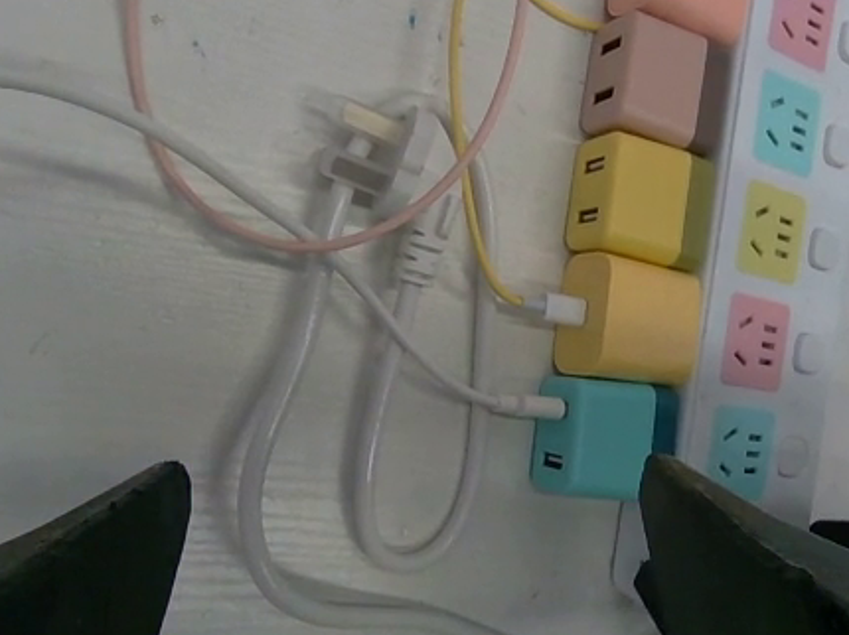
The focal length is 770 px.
If we want the yellow plug located at <640, 332> and the socket located at <772, 225> less likely to touch, which way should the yellow plug located at <640, 332> be nudged sideways in the picture, right or left? left
With x increasing rightward in the image, would sorting the list [the socket located at <772, 225>, the yellow plug located at <640, 332>] by ascending x leave it unchanged? no
